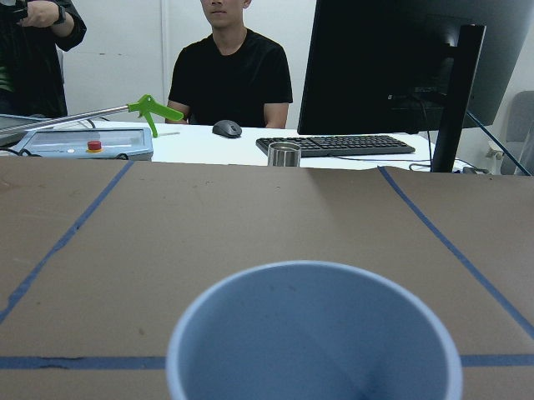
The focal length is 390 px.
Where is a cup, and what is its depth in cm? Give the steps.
Position in the image: (282, 153)
Edge pixels: (267, 154), (300, 154)
Span in pixels = 300 - 267 = 33 px
Real span ≈ 5.7 cm
Depth = focal length · real span / span in pixels = 390 · 5.7 / 33 = 67.4 cm
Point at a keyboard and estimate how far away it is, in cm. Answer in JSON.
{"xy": [351, 145], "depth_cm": 109.9}
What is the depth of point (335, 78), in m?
0.654
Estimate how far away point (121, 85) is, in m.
2.368
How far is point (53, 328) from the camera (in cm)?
27.2
